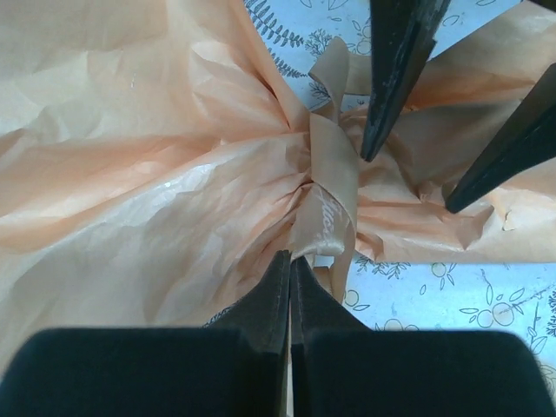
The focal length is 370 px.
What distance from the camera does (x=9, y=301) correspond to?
0.138 metres

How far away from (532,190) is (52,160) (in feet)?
0.649

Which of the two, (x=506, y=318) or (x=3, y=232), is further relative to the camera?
(x=506, y=318)

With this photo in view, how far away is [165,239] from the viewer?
0.523 ft

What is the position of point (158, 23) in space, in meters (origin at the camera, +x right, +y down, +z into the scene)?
(-0.055, -0.086, 0.176)

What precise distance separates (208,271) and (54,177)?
0.241 feet

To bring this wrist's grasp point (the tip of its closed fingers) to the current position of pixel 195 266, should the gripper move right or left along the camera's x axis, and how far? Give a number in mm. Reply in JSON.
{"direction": "left", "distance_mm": 42}

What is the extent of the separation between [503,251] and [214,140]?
0.148m

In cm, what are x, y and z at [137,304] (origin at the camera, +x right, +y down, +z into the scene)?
(-5.9, 4.0, 16.0)

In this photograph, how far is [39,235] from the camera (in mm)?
147

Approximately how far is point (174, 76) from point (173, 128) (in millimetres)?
26

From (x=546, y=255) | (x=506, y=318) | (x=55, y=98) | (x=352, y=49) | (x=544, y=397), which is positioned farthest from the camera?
(x=352, y=49)

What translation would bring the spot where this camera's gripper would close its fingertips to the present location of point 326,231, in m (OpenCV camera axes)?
(0.013, -0.011, -0.003)

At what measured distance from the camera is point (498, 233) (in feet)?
0.509

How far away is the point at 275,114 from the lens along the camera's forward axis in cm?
19.0

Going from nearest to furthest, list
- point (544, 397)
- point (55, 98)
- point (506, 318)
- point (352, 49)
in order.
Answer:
point (544, 397)
point (55, 98)
point (506, 318)
point (352, 49)

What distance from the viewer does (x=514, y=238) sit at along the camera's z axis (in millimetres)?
158

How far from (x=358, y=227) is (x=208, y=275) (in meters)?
0.072

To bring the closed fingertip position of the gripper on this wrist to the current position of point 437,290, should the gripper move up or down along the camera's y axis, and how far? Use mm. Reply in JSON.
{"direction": "down", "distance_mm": 26}

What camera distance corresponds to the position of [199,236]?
16.8 cm

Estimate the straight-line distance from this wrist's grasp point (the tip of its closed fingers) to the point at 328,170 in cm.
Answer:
4.0

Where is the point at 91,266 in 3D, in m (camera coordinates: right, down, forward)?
(-0.072, 0.023, 0.148)

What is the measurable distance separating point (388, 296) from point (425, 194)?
0.070m

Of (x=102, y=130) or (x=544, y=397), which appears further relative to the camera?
(x=102, y=130)

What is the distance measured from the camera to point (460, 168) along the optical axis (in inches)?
6.30

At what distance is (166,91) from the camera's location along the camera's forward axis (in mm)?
180

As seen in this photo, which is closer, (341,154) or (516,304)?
(341,154)
